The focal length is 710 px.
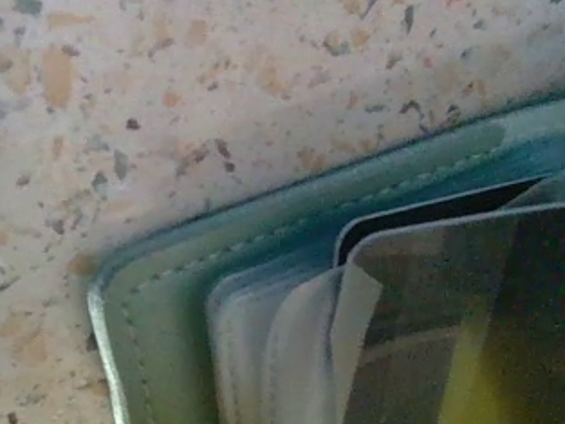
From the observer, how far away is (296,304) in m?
0.082

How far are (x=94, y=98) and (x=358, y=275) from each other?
0.033m

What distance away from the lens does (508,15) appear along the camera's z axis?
3.85 inches

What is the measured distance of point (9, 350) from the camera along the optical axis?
0.071 m

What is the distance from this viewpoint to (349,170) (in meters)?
0.090

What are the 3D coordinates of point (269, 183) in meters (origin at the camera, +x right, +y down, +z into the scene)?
(-0.002, -0.003, 0.084)

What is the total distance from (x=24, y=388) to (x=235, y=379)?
0.082 ft

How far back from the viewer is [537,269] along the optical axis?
8.4 cm

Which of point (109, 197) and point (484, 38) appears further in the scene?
point (484, 38)

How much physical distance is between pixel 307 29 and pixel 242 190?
0.019 meters

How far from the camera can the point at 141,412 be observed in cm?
8.2

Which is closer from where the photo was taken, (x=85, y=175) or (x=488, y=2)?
(x=85, y=175)

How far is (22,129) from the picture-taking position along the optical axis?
0.064m

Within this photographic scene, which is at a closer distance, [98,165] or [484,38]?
[98,165]

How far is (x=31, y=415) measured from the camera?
75 millimetres

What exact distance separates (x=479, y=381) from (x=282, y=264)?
0.093 feet

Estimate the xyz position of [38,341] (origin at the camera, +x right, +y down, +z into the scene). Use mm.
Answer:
(-26, 14, 72)

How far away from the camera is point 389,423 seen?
0.289 ft

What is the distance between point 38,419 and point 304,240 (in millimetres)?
38

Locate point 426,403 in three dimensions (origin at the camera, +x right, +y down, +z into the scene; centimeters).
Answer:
(1.7, 2.4, 8.9)
